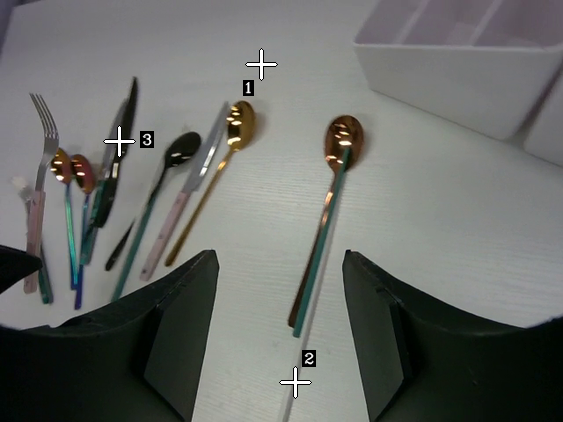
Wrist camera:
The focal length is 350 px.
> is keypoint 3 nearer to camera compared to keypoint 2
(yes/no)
no
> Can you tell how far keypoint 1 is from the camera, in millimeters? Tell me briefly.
Keypoint 1 is at a depth of 405 mm.
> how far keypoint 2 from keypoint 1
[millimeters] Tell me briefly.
A straight line from keypoint 2 to keypoint 1 would be 343 mm long.
